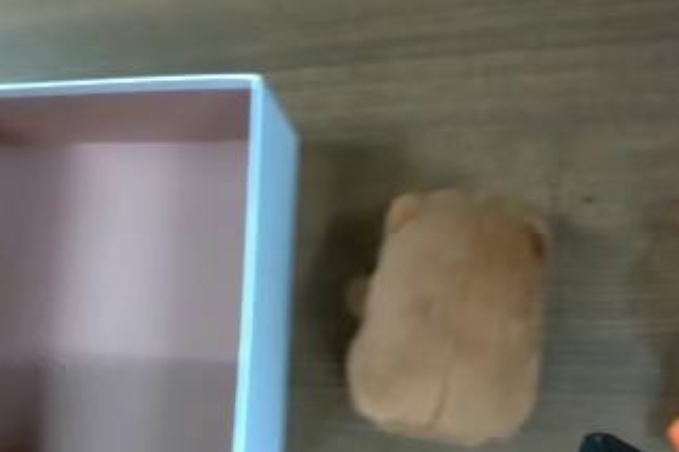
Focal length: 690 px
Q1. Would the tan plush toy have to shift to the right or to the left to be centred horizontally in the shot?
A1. Left

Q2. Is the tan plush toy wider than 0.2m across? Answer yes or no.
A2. No

